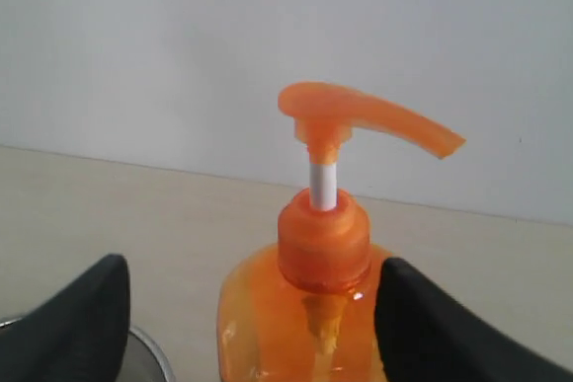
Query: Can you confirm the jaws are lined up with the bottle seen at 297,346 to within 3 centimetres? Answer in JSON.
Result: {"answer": false}
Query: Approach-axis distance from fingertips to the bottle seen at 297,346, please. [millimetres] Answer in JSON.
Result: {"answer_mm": 52}
